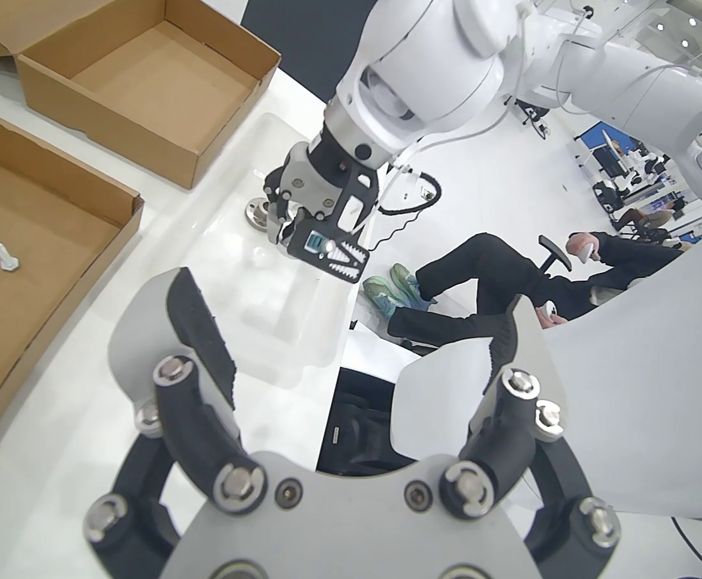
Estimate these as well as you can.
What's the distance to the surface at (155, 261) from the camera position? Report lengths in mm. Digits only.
348
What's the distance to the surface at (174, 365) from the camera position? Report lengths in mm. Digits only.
78
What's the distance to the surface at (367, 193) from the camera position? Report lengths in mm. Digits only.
278
